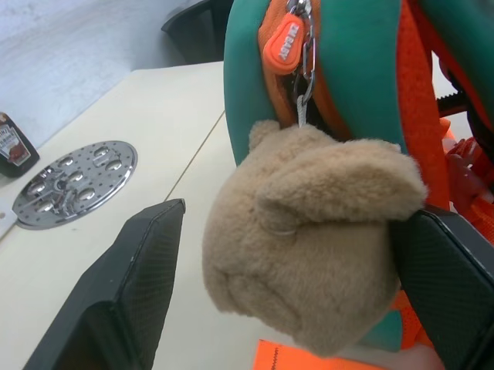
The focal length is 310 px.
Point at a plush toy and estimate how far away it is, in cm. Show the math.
Position in the image: (309, 247)
Opposite edges: (212, 207), (393, 260)
Span in the image = √((393 - 212)² + (260 - 207)²) = 189 px
Actual span ≈ 5.3 cm
Depth = focal length · actual span / span in the image = 310 · 5.3 / 189 = 8.7 cm
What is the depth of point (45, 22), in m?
0.649
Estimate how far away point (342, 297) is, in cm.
8.1
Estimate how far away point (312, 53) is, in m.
0.097
